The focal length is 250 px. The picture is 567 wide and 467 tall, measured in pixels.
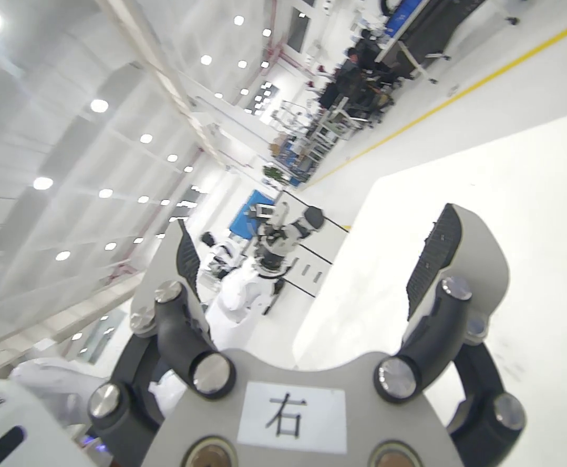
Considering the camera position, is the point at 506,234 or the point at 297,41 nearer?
the point at 506,234

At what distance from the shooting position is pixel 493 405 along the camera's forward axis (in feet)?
0.237

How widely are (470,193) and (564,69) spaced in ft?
5.964

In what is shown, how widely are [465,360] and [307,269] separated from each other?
2445 mm

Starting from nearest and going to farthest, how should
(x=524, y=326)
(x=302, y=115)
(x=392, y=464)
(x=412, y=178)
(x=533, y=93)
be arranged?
1. (x=392, y=464)
2. (x=524, y=326)
3. (x=412, y=178)
4. (x=533, y=93)
5. (x=302, y=115)

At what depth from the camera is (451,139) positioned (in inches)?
78.07

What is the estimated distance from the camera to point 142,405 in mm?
87

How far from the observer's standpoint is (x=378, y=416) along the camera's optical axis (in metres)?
0.067

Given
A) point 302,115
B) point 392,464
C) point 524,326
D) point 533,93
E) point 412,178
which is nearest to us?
point 392,464

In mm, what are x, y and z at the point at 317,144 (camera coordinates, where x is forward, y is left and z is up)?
(6301, -972, 2307)

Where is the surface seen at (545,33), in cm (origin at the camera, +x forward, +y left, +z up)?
(142.8, -191.3, 144.9)

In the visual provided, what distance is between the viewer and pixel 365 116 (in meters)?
4.541

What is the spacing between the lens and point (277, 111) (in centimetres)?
658.9

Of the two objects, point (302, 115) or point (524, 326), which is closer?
point (524, 326)

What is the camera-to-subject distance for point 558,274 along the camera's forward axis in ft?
0.755

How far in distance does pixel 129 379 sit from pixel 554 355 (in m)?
0.326

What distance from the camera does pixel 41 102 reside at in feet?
9.891

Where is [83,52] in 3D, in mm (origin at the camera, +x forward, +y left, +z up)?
(3151, 2756, 2453)

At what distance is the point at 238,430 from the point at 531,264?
351mm

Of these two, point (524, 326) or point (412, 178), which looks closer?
point (524, 326)

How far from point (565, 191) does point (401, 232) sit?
306 mm

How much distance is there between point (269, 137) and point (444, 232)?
262.21 inches

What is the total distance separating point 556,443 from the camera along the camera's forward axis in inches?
7.01
